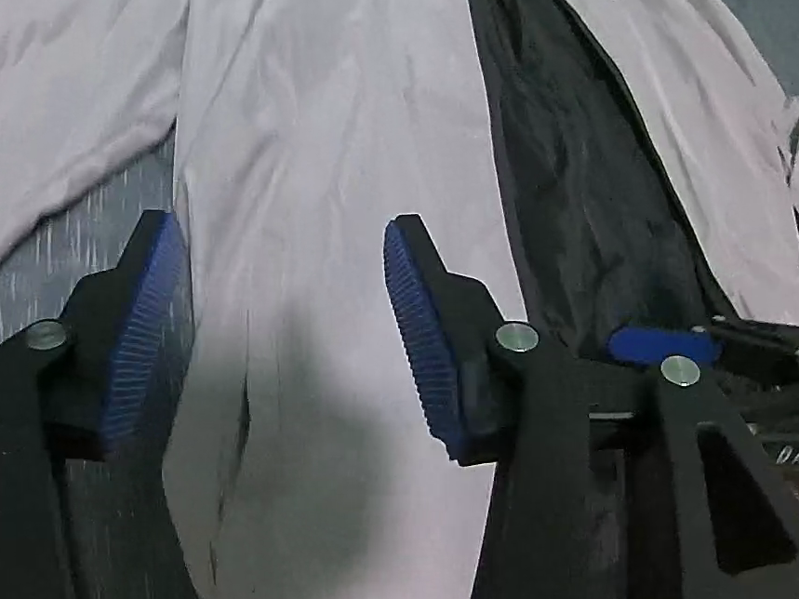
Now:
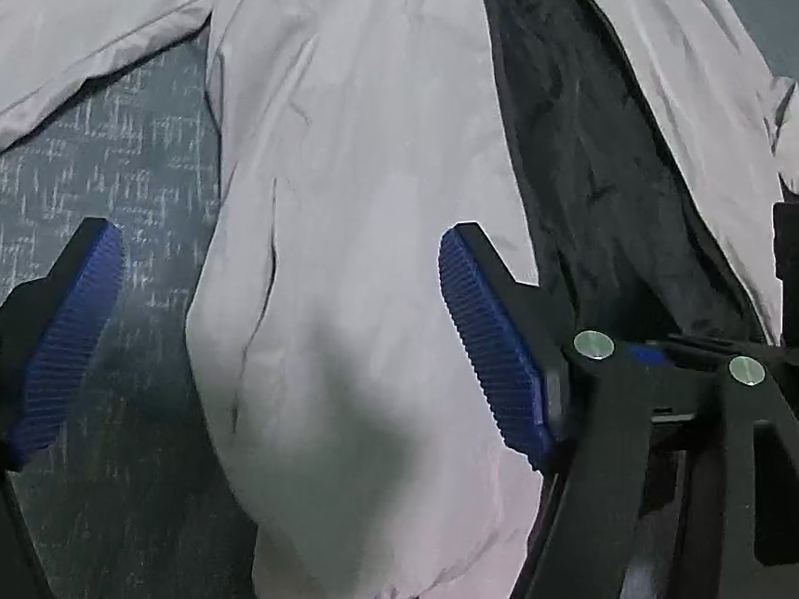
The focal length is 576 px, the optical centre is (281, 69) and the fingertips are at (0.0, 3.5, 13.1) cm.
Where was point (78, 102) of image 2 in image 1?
[36, 234]
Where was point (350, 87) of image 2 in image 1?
[333, 198]
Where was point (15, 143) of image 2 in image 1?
out of view
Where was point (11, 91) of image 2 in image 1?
out of view
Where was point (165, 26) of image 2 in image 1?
[124, 143]
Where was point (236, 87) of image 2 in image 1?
[205, 217]
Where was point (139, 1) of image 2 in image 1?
[96, 112]
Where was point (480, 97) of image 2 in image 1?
[478, 180]
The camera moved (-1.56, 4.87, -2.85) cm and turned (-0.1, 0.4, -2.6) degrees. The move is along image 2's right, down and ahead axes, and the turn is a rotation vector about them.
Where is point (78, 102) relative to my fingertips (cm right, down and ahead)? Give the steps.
Match in image 1: (36, 234)
Lens distortion: too large to triangulate
Estimated depth ≈ 25.0 cm
Right of the camera ≈ -9.2 cm
Down from the camera ≈ 1.5 cm
Offset = (right, down, depth) - fingertips = (-9.2, 1.5, 25.0) - (0.0, 3.5, 13.1) = (-9.2, -2.0, 11.9) cm
Between the fingers? no
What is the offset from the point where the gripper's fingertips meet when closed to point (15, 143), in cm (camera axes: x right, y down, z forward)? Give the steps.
Match in image 1: out of view, so can't triangulate
Estimated depth ≈ 23.1 cm
Right of the camera ≈ -11.6 cm
Down from the camera ≈ 3.2 cm
Offset = (right, down, depth) - fingertips = (-11.6, 3.2, 23.1) - (0.0, 3.5, 13.1) = (-11.6, -0.3, 10.0) cm
Between the fingers? no
